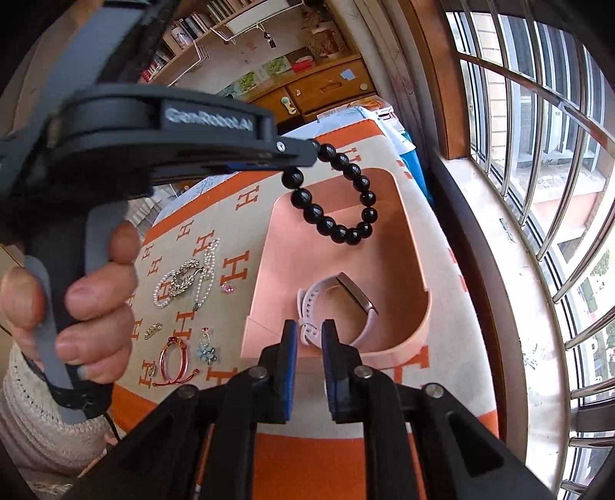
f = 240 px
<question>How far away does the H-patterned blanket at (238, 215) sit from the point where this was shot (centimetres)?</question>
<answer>36.6 cm</answer>
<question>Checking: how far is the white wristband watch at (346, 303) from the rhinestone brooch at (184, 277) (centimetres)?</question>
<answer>28.0 cm</answer>
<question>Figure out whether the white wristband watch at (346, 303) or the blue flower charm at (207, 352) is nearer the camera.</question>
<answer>the white wristband watch</answer>
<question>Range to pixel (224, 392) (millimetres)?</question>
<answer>72 mm</answer>
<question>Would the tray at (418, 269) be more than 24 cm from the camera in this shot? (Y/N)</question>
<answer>N</answer>
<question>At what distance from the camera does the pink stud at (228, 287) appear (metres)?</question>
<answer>0.280 m</answer>
